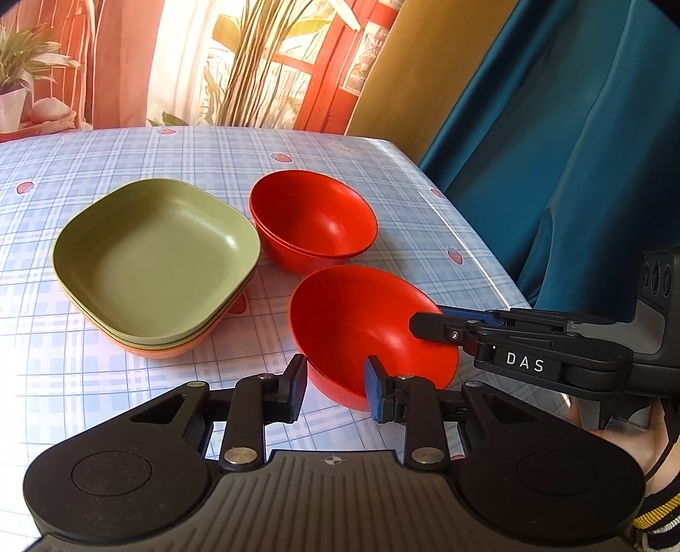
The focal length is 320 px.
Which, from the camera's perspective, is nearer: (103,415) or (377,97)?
(103,415)

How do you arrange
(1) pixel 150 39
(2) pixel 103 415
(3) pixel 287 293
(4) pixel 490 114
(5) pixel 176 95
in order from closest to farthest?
(2) pixel 103 415, (3) pixel 287 293, (1) pixel 150 39, (5) pixel 176 95, (4) pixel 490 114

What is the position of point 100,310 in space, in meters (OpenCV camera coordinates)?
(-0.152, 0.020, 0.168)

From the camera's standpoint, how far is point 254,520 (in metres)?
0.040

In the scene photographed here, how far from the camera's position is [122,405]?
0.493 ft

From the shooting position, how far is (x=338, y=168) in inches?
16.72

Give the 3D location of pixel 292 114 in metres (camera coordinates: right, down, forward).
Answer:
(-0.068, -0.292, 0.505)

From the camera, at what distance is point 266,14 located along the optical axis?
1.136ft

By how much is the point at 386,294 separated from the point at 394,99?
53.7cm

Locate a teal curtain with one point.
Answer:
(574, 149)

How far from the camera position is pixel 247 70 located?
16.53 inches

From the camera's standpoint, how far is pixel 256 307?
0.236m

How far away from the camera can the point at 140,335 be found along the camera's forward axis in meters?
0.171

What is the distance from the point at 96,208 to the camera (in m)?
0.184

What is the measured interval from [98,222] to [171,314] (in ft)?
0.311

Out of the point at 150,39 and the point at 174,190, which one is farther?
the point at 150,39

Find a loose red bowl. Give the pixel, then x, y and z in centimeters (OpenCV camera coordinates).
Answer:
[361,327], at (2.1, 3.3, 22.3)

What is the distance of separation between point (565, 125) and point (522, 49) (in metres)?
0.303

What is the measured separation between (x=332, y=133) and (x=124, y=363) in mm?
525
